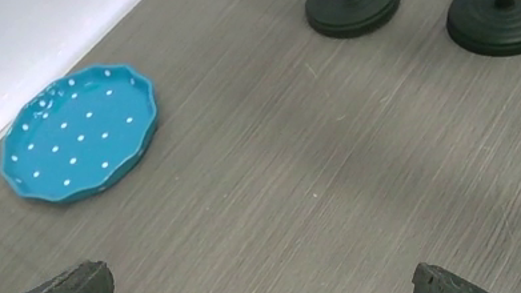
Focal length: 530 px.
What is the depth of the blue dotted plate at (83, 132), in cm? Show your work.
Physical span ≈ 19.4 cm
Edges: (13, 189), (148, 81)
Span in the image = √((148 - 13)² + (189 - 81)²) = 173 px
Distance from the camera = focal length × physical span / span in the image = 530 × 19.4 / 173 = 59.4 cm
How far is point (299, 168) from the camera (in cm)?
51.9
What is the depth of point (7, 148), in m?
0.613
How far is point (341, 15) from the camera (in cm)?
59.8
